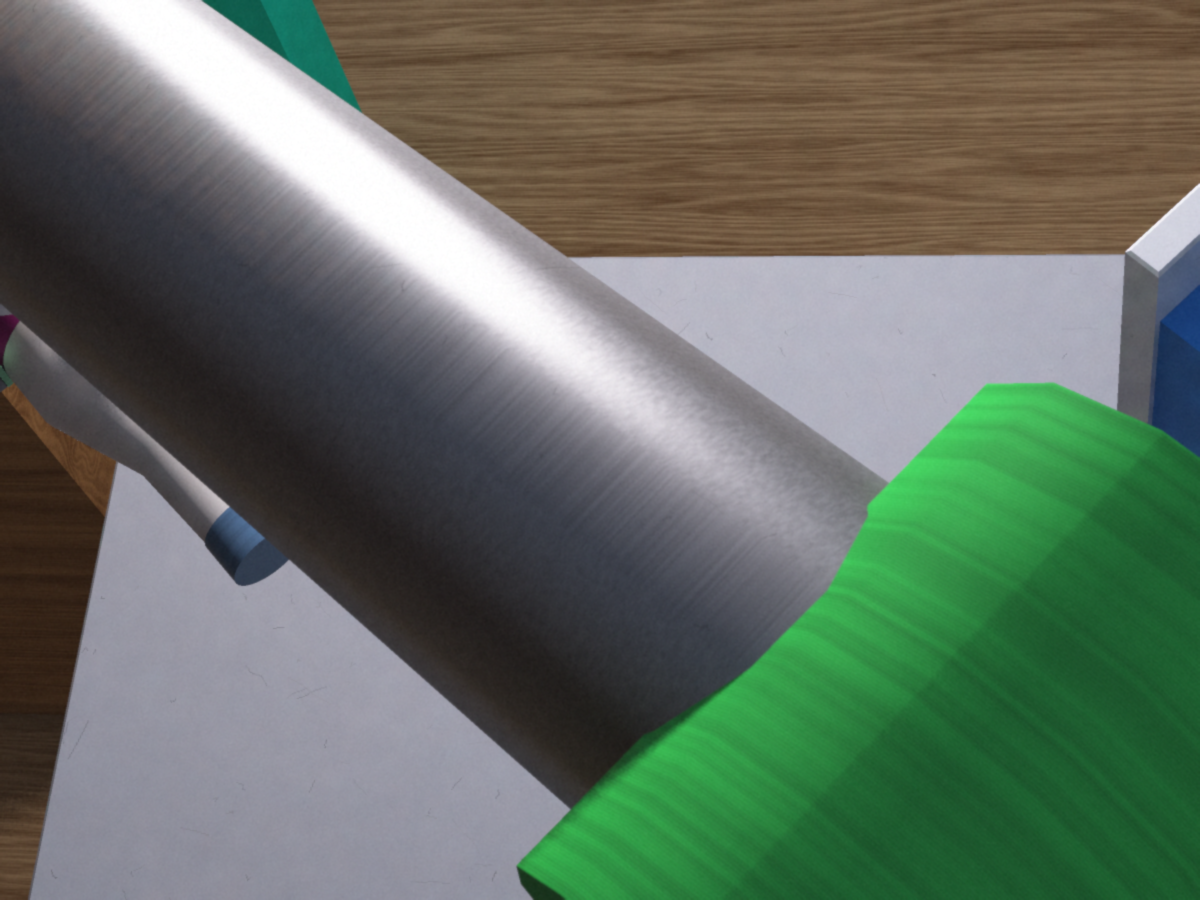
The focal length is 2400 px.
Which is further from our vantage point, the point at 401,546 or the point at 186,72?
the point at 186,72

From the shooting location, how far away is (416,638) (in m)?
0.431

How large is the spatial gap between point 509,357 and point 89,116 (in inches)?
4.66

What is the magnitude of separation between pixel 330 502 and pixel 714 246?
1518 millimetres

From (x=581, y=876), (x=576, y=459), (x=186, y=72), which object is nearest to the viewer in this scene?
(x=581, y=876)

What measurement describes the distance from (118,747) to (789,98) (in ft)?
3.325

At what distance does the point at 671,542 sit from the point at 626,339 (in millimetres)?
50

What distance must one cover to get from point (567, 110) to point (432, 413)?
1.624 m

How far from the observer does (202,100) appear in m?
0.483

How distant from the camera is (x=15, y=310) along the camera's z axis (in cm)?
51.5

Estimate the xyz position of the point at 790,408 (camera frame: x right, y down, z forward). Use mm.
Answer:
(94, -21, 1186)

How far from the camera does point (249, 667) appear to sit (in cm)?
117.2

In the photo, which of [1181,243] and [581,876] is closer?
[581,876]

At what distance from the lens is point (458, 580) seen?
416mm

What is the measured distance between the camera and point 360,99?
6.775ft

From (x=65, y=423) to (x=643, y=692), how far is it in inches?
19.13

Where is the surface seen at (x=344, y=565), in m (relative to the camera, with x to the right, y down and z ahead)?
(-0.047, 0.021, 0.439)

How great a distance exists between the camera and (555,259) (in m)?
0.458

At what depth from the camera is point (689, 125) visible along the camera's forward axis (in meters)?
1.996

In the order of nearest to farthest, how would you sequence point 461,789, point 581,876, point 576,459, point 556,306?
point 581,876
point 576,459
point 556,306
point 461,789

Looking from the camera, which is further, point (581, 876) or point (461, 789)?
point (461, 789)

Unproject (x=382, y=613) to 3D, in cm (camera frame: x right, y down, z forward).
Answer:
(-4.0, 3.0, 43.9)

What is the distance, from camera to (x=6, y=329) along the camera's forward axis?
0.833 metres
